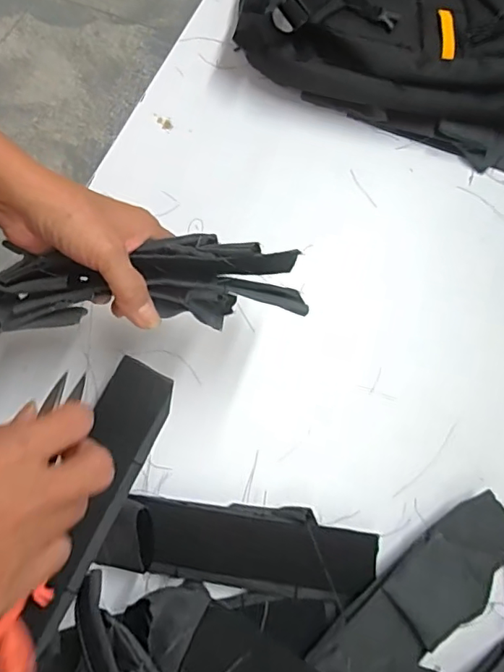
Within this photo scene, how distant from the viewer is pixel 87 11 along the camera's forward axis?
1521 mm

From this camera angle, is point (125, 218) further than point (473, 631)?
No

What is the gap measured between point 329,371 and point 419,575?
0.143 metres

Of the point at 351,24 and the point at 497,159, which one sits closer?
the point at 351,24

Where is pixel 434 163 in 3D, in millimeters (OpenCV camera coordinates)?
(182, -177, 515)

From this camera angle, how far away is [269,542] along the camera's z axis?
1.317 ft

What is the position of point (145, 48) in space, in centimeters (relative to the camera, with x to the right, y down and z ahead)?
(-33.7, -92.2, 148.7)

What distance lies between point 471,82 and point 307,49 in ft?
0.515

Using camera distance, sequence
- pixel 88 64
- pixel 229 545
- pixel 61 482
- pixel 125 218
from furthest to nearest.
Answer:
pixel 88 64, pixel 229 545, pixel 125 218, pixel 61 482

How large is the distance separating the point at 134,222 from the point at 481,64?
0.382m

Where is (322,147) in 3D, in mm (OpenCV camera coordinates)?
(70, -191, 500)

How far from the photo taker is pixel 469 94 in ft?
1.558

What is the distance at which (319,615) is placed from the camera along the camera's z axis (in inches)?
16.19

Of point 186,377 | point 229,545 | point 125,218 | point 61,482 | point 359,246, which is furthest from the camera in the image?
point 359,246

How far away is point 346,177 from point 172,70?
0.720 ft

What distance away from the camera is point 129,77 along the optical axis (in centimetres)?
143.2

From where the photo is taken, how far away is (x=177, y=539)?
396 mm

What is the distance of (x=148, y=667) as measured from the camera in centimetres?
33.1

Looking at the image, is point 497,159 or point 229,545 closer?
point 229,545

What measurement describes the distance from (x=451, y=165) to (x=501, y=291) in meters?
0.132

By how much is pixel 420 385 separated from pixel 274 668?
22.0 centimetres

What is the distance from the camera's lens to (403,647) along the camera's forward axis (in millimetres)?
399

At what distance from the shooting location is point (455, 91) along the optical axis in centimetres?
47.3
